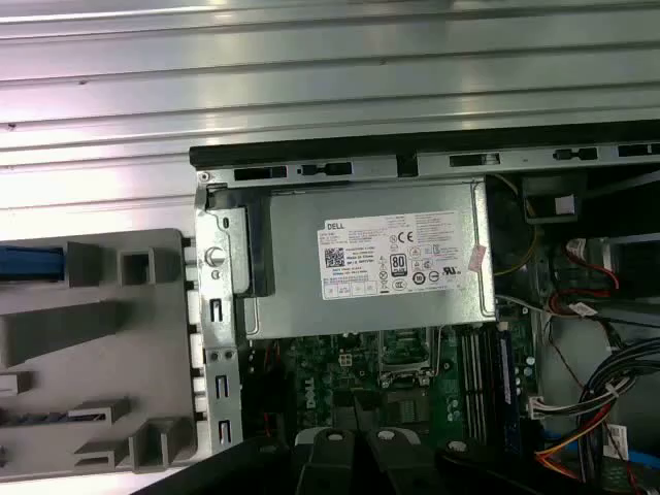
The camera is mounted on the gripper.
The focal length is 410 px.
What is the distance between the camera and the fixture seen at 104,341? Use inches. Approx. 14.4 in
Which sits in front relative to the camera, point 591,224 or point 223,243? Point 223,243
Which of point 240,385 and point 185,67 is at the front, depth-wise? Point 240,385
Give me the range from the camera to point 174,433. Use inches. Approx. 13.4 in
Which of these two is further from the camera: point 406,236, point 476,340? Point 476,340
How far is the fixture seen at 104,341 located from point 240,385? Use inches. Approx. 8.8 in
